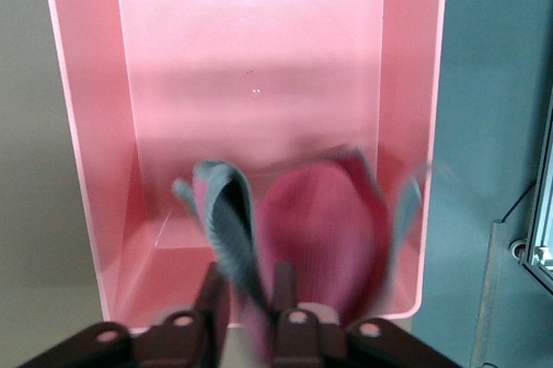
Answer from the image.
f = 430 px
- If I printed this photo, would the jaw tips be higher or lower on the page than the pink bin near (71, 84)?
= lower
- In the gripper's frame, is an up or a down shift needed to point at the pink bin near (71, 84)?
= up
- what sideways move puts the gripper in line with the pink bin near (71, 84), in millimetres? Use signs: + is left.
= 122
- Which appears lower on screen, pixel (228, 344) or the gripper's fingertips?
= pixel (228, 344)
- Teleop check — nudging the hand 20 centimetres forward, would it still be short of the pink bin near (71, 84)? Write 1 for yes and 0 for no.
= 0
